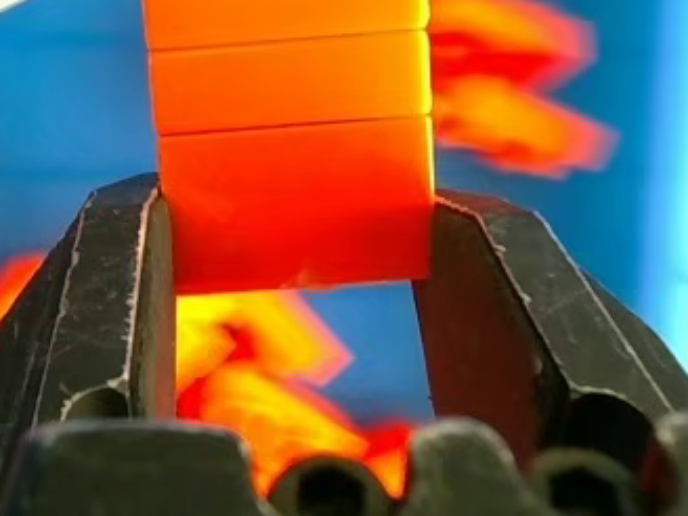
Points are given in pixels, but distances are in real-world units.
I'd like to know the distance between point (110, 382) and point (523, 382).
3 cm
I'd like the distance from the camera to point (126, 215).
9 cm
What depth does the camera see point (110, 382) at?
6 cm
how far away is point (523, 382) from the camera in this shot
7 cm
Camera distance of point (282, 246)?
10 cm
